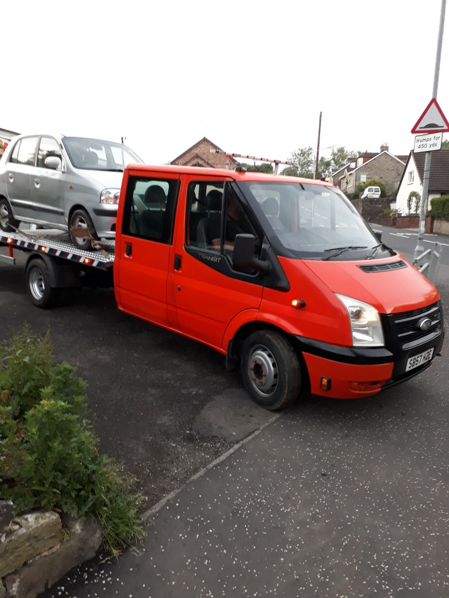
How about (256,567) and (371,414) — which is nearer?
(256,567)

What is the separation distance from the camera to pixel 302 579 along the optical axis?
271cm

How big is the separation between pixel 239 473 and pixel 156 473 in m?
0.60

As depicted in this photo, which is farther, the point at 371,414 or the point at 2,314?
the point at 2,314

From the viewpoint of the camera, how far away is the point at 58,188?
23.7ft

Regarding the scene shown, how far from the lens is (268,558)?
2854 millimetres

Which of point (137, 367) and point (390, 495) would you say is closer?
point (390, 495)

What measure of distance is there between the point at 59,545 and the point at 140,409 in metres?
1.96

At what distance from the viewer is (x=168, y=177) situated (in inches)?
209

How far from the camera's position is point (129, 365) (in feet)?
18.5

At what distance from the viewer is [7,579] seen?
2443 millimetres

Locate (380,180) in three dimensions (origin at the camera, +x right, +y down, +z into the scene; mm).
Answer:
(22782, -17285, 72125)

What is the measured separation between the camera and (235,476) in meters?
3.62

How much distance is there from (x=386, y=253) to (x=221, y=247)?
1.66 metres

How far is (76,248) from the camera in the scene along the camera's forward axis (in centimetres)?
699

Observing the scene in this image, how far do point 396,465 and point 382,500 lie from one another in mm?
479

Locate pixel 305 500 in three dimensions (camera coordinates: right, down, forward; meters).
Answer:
(0.55, 1.38, 3.38)

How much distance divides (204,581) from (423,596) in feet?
3.82

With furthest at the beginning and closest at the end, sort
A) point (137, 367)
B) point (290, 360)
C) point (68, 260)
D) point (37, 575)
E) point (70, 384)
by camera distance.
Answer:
point (68, 260)
point (137, 367)
point (290, 360)
point (70, 384)
point (37, 575)

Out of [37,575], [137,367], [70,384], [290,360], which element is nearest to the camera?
[37,575]

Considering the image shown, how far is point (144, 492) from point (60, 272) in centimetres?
450

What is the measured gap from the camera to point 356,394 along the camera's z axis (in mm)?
4156

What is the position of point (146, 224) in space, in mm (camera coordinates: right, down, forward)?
(-875, -833, 5543)
